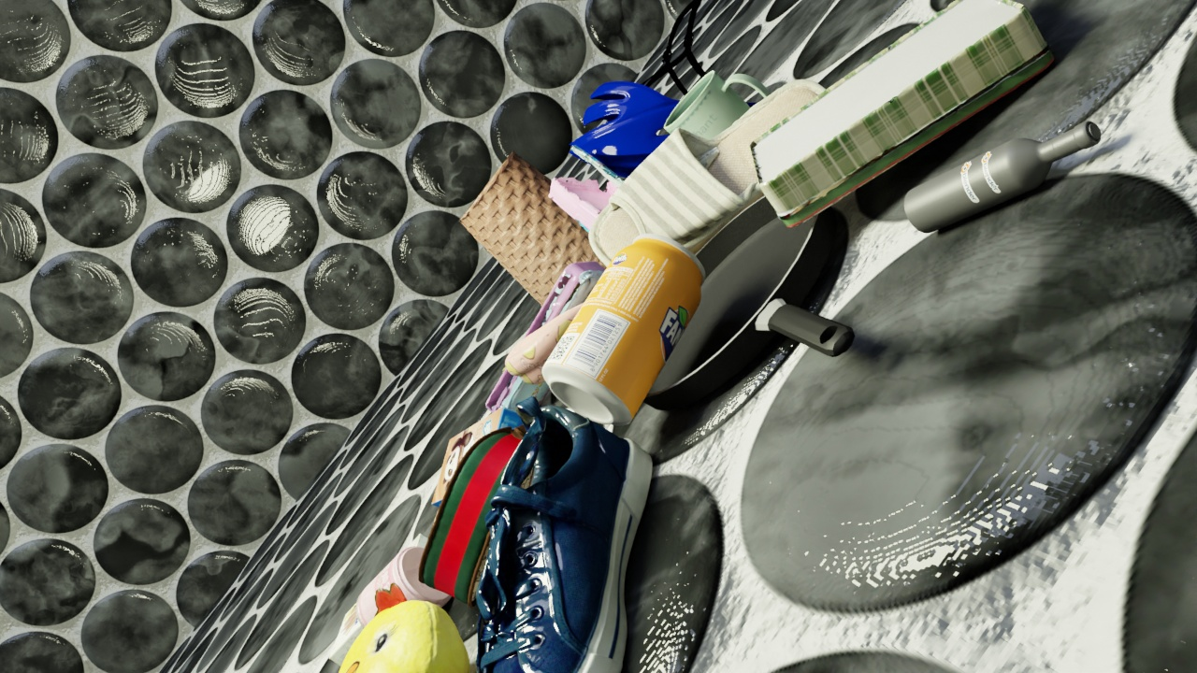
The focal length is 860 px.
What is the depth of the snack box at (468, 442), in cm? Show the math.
Endpoints: (429, 503), (519, 415)
True size ~ 14.4 cm
Apparent size = sqrt((519 - 429)**2 + (503 - 415)**2) = 126 px
Depth = focal length * true size / apparent size = 860 * 14.4 / 126 = 98.3 cm
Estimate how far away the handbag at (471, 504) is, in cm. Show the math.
Endpoints: (506, 427), (454, 599)
True size ~ 15.9 cm
Apparent size = sqrt((506 - 454)**2 + (599 - 427)**2) = 180 px
Depth = focal length * true size / apparent size = 860 * 15.9 / 180 = 76.0 cm
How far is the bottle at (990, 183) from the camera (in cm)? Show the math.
Endpoints: (906, 217), (1099, 129)
True size ~ 12.0 cm
Apparent size = sqrt((1099 - 906)**2 + (217 - 129)**2) = 212 px
Depth = focal length * true size / apparent size = 860 * 12.0 / 212 = 48.7 cm
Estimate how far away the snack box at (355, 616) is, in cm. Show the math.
Endpoints: (420, 560), (327, 656)
True size ~ 15.2 cm
Apparent size = sqrt((420 - 327)**2 + (656 - 560)**2) = 134 px
Depth = focal length * true size / apparent size = 860 * 15.2 / 134 = 97.6 cm
